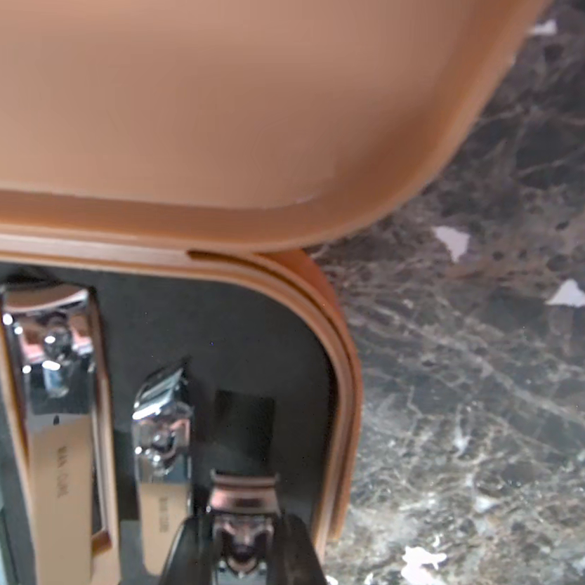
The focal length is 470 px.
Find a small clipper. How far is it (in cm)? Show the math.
Pixel: (161, 417)
Endpoints: (135, 468), (191, 469)
Size in the image = √((191 - 135)² + (469 - 468)²) = 56 px
Real size ≈ 1.2 cm
Depth = focal length × real size / size in the image = 470 × 1.2 / 56 = 10.1 cm
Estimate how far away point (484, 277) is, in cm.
9.9
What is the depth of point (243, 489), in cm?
9.2
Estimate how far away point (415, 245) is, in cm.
9.8
